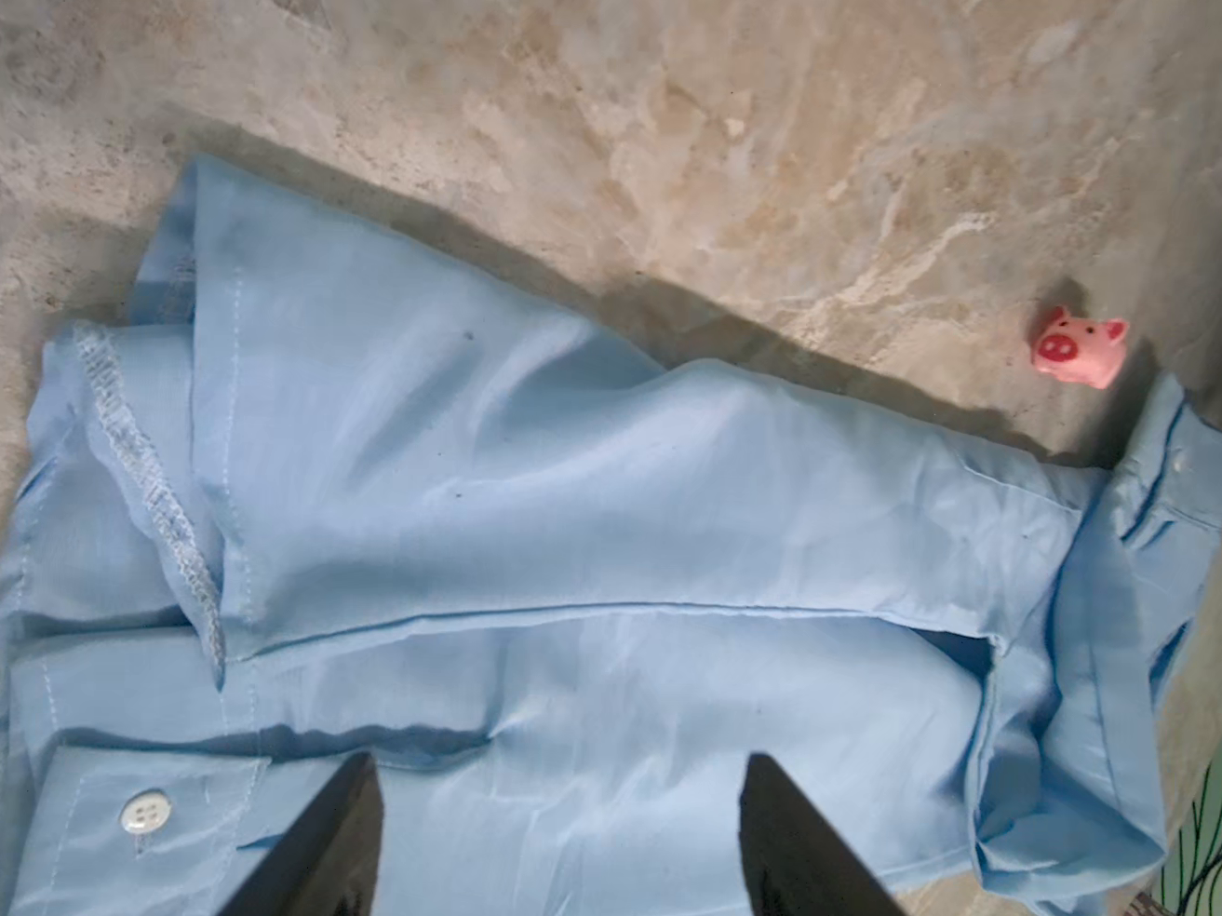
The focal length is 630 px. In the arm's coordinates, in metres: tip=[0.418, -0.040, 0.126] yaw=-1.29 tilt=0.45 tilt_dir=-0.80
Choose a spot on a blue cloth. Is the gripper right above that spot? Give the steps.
Blue cloth: pixel (388, 521)
Going straight down, the gripper lands at: (412, 515)
Error right in the image: about -0.007 m
Error up in the image: about -0.001 m
Image right, in the arm's axes = (cos(yaw), sin(yaw)) = (cos(-1.29), sin(-1.29)) = (0.277, -0.961)
Image up, in the arm's axes = (-sin(yaw), cos(yaw)) = (0.961, 0.277)
Move = error right * image right + error up * image up = -0.007 * (0.277, -0.961) + (-0.001) * (0.961, 0.277) = (-0.003, 0.006) m
Target = tip + move = (0.418, -0.040) + (-0.003, 0.006) = (0.415, -0.034) m
Distance to move = sqrt((-0.003)^2 + 0.006^2) = 0.007 m
Lined up (within 0.02 m)? 0.007 < 0.02, so yes
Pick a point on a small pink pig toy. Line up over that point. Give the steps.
Small pink pig toy: pixel (1077, 351)
Going straight down, the gripper lands at: (412, 515)
Error right in the image: about 0.310 m
Error up in the image: about 0.029 m
Image right, in the arm's axes = (cos(yaw), sin(yaw)) = (cos(-1.29), sin(-1.29)) = (0.277, -0.961)
Image up, in the arm's axes = (-sin(yaw), cos(yaw)) = (0.961, 0.277)
Move = error right * image right + error up * image up = 0.310 * (0.277, -0.961) + 0.029 * (0.961, 0.277) = (0.114, -0.290) m
Target = tip + move = (0.418, -0.040) + (0.114, -0.290) = (0.532, -0.330) m
Distance to move = sqrt(0.114^2 + (-0.290)^2) = 0.312 m
Lined up before moving (within 0.02 m)? 0.312 >= 0.02, so no
